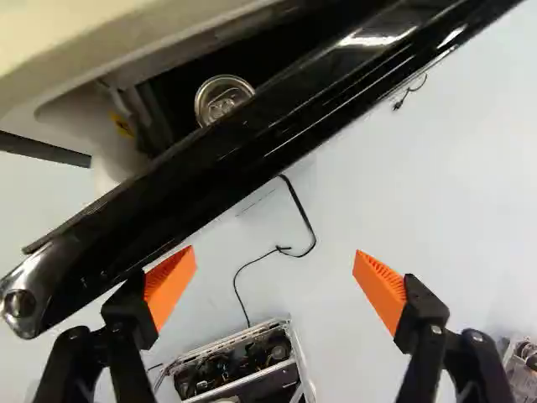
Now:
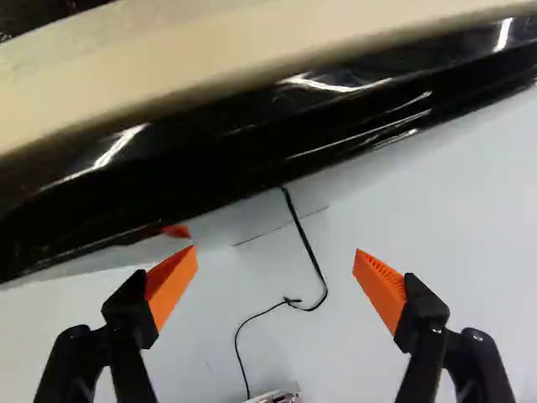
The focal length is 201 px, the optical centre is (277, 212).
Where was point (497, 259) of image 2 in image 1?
[477, 208]
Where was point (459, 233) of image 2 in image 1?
[443, 184]
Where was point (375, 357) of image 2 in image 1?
[356, 292]
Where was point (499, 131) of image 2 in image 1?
[499, 77]
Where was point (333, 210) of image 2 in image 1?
[322, 164]
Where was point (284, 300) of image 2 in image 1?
[276, 248]
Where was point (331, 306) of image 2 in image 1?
[318, 253]
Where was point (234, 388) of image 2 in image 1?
[236, 319]
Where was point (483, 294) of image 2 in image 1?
[459, 239]
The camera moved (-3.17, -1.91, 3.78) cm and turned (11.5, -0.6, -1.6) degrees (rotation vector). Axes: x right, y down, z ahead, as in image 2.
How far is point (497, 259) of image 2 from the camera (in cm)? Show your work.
Match in image 1: (477, 208)
Lens distortion: too large to triangulate
Depth ~ 94.4 cm
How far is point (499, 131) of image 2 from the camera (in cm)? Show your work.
Match in image 1: (499, 77)
Lens distortion: too large to triangulate
Depth ~ 106.0 cm
